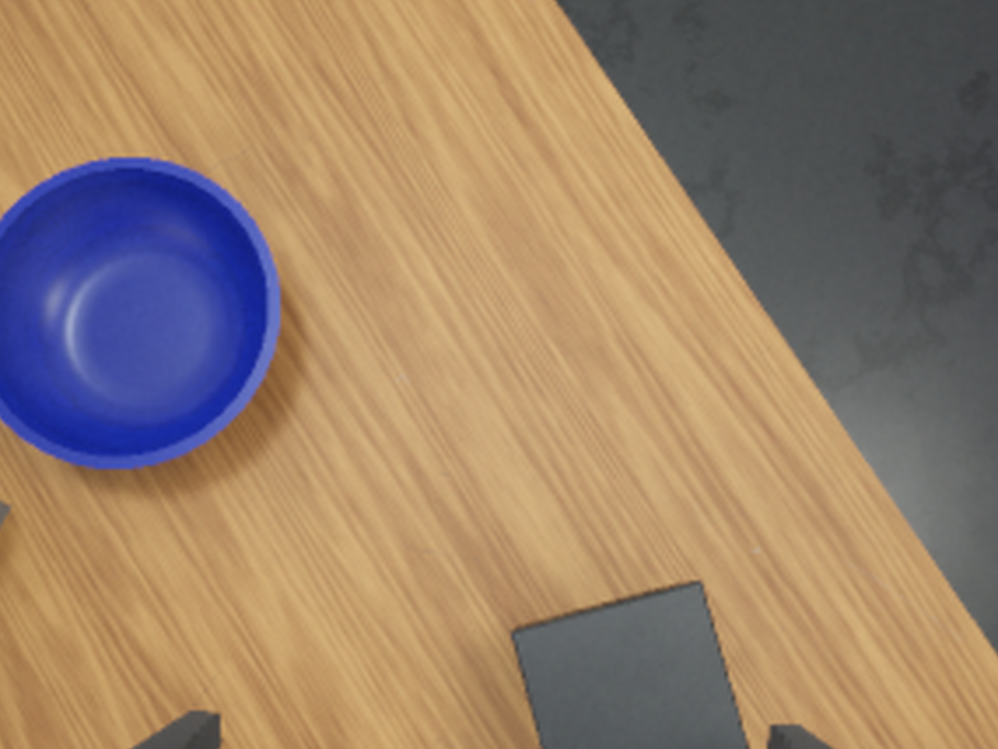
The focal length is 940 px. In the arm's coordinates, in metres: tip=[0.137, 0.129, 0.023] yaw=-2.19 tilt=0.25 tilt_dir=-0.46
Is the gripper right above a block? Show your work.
Block: at (635, 691)
Going straight down, the gripper lands at: (507, 697)
Offset right in the picture ~ 0.028 m
Offset up in the picture ~ 0.005 m
Picture right, in the arm's axes = (cos(yaw), sin(yaw)) = (cos(-2.19), sin(-2.19)) = (-0.580, -0.814)
Picture up, in the arm's axes = (-sin(yaw), cos(yaw)) = (0.814, -0.580)
Move = offset right * picture right + offset up * picture up = 0.028 * (-0.580, -0.814) + 0.005 * (0.814, -0.580) = (-0.012, -0.026) m
Goal = tip + move = (0.137, 0.129) + (-0.012, -0.026) = (0.125, 0.103) m
Distance to move = sqrt((-0.012)**2 + (-0.026)**2) = 0.029 m
Lined up (within 0.02 m)? 0.029 >= 0.02, so no
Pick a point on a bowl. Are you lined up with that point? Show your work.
Bowl: at (120, 313)
Going straight down, the gripper lands at: (507, 697)
Offset right in the picture ~ -0.104 m
Offset up in the picture ~ 0.098 m
Picture right, in the arm's axes = (cos(yaw), sin(yaw)) = (cos(-2.19), sin(-2.19)) = (-0.580, -0.814)
Picture up, in the arm's axes = (-sin(yaw), cos(yaw)) = (0.814, -0.580)
Move = offset right * picture right + offset up * picture up = -0.104 * (-0.580, -0.814) + 0.098 * (0.814, -0.580) = (0.140, 0.028) m
Goal = tip + move = (0.137, 0.129) + (0.140, 0.028) = (0.277, 0.157) m
Distance to move = sqrt(0.140**2 + 0.028**2) = 0.143 m
Lined up (within 0.02 m)? 0.143 >= 0.02, so no
